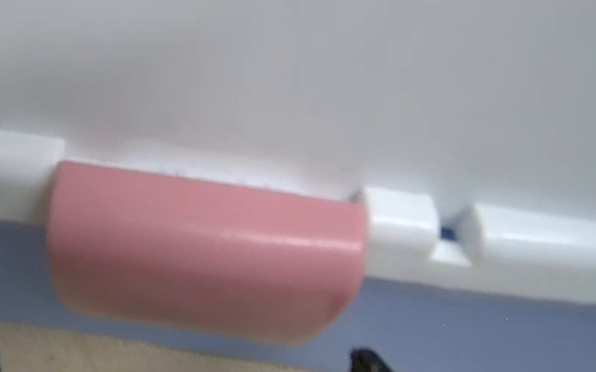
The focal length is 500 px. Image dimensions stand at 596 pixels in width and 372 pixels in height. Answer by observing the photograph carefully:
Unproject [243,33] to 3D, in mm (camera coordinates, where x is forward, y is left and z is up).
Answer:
(67, 8, 20)

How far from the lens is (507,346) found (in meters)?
0.14

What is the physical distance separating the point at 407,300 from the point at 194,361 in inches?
2.45

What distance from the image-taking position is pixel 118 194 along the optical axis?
0.245 ft

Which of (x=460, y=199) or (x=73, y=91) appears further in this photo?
(x=460, y=199)

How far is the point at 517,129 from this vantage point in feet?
0.28

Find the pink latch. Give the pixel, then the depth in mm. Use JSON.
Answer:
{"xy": [205, 260], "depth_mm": 78}

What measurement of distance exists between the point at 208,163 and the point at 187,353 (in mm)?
82

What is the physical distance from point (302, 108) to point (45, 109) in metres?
0.04

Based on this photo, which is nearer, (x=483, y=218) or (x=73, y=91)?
(x=73, y=91)

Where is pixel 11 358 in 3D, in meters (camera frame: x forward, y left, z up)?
(0.130, 0.077, -0.044)

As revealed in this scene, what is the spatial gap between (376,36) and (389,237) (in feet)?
0.11

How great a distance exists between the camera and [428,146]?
0.278 ft

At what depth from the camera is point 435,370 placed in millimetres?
152

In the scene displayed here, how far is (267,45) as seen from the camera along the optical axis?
0.226 feet

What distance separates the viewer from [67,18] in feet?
0.20

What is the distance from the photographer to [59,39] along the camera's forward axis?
0.06 meters
